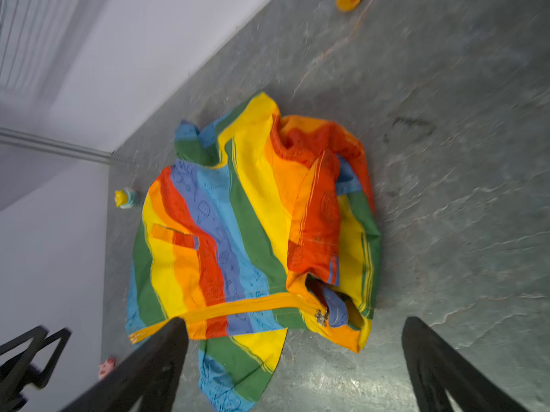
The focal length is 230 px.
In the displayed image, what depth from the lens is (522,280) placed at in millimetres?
164

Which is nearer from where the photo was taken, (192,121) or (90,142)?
(192,121)

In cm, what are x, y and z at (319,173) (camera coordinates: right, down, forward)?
(3.8, -2.6, 19.1)

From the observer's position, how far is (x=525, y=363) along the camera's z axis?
0.161 meters

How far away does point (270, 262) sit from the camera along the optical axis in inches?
10.52

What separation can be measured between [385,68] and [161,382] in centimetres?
30.4

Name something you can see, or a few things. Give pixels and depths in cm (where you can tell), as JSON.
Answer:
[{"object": "small pink toy", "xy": [107, 367]}, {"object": "metal slider", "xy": [320, 317], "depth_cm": 18.7}]

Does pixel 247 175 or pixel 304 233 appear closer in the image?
pixel 304 233

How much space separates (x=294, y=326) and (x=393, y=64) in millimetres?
298

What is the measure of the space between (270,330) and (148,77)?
57.4 cm

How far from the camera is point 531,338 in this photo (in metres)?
0.160

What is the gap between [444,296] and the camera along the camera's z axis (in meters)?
0.196

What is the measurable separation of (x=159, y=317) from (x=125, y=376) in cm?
41.7

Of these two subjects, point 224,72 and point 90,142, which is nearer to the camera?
point 224,72

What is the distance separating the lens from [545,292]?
0.156 m

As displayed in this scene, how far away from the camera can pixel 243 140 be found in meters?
0.281

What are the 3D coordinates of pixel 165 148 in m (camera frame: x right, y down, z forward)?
(-0.252, -0.126, 0.559)

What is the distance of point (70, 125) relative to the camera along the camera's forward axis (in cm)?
68.7
